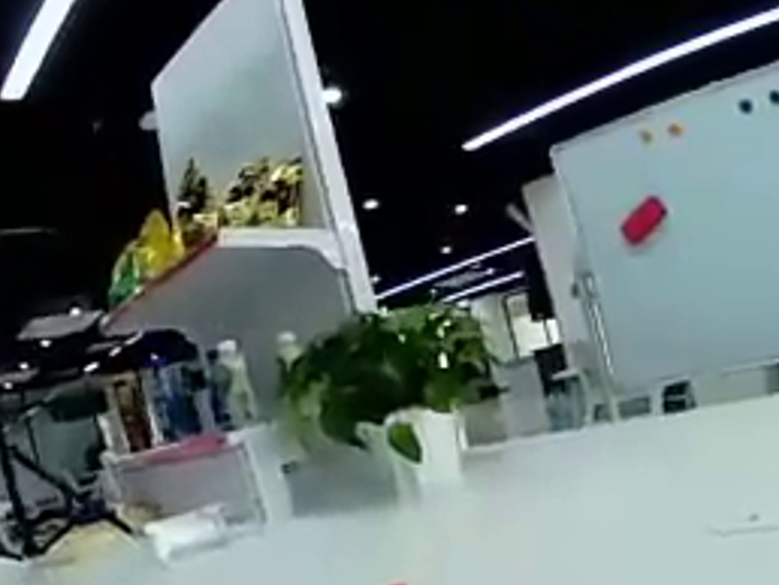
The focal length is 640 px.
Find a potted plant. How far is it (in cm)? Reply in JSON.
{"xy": [387, 381], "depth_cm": 94.9}
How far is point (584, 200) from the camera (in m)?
1.365
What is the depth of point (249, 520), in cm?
111.6
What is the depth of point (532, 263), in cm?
551.6
